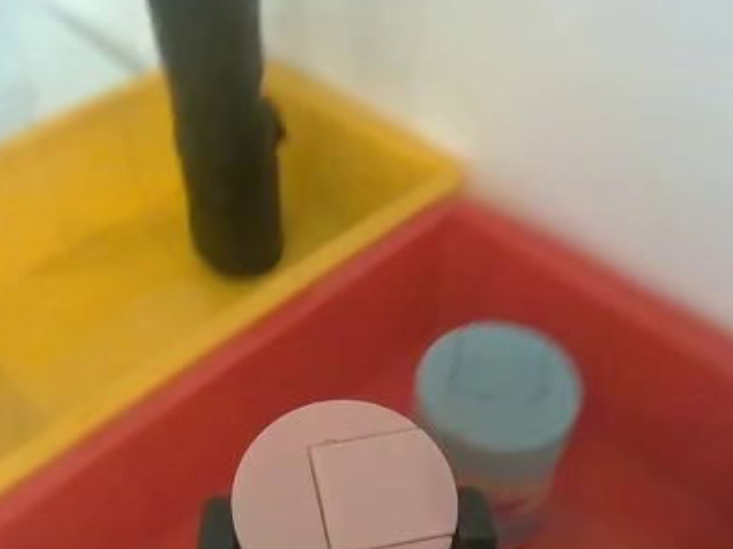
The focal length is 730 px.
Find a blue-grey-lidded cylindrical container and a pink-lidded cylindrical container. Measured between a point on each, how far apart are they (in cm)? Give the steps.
Blue-grey-lidded cylindrical container: pixel (501, 393), depth ~ 21.9 cm
Pink-lidded cylindrical container: pixel (335, 479), depth ~ 16.1 cm
Gap in the image plane ~ 5.3 cm
Depth gap = 21.9 - 16.1 = 5.8 cm
Straight-line distance = sqrt(gap in the image plane**2 + depth gap**2) = sqrt(5.3**2 + 5.8**2) = 7.9 cm
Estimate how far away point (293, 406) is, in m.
0.290
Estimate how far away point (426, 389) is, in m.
0.221
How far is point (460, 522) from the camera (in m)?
0.160
